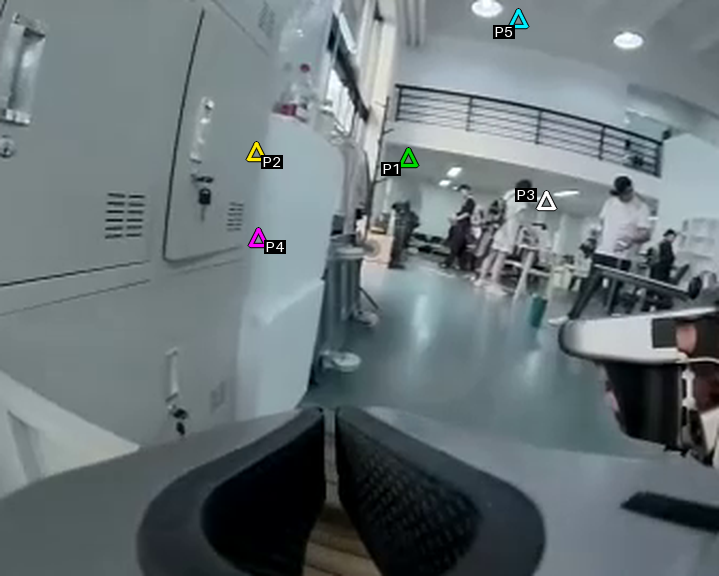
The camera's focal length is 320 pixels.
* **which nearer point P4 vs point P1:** Point P4.
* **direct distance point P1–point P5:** 309.6 centimeters.
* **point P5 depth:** 405.1 centimeters.
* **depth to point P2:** 66.9 centimeters.
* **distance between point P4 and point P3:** 498.3 centimeters.
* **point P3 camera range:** 450.4 centimeters.
